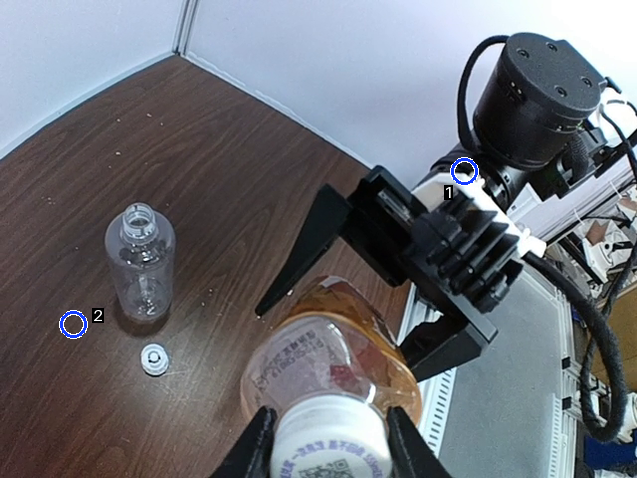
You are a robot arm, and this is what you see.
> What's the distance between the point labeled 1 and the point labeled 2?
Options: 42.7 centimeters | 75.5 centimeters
42.7 centimeters
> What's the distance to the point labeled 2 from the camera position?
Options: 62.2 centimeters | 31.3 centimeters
31.3 centimeters
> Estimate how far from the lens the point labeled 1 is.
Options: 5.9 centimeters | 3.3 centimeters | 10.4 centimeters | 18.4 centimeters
18.4 centimeters
